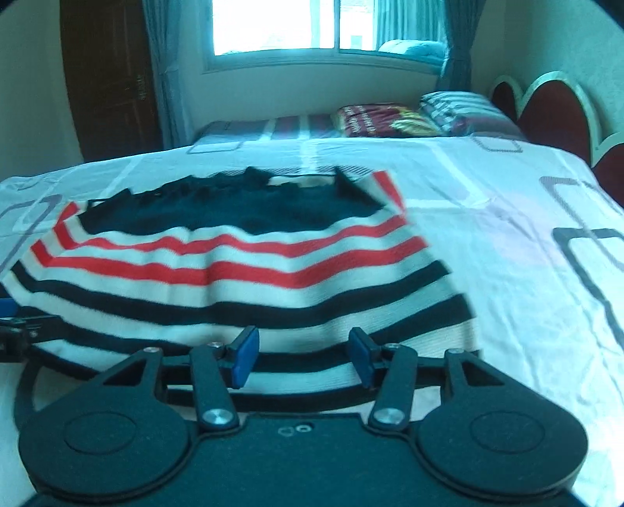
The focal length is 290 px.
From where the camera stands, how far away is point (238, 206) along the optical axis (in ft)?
0.98

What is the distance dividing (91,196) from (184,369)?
0.47 m

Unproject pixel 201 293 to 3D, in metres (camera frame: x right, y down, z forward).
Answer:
(-0.075, 0.019, 0.195)

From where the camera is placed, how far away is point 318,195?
1.031 feet

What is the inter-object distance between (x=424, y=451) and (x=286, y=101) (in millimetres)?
1999

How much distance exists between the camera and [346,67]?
5.078 ft

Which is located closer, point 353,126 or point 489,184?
point 489,184

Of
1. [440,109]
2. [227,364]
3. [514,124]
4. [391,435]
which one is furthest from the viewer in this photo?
[440,109]

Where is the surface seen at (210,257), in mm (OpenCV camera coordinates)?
(-75, -7, 216)

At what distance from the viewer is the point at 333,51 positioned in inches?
59.05

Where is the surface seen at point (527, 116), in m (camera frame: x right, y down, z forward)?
(1.356, -0.918, 1.207)

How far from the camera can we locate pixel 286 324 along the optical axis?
0.18 meters

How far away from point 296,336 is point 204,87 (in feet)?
6.54

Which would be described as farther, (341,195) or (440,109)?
(440,109)

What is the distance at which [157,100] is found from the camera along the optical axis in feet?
5.06

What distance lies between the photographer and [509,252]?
0.26m

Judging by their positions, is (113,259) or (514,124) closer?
(113,259)

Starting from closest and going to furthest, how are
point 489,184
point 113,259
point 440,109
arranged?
point 113,259 < point 489,184 < point 440,109

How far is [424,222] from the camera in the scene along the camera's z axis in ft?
0.98

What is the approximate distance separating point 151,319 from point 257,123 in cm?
177.4

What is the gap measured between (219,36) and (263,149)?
1.77 metres

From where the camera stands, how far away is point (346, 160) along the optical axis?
0.43 meters

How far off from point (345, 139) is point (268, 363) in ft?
1.54
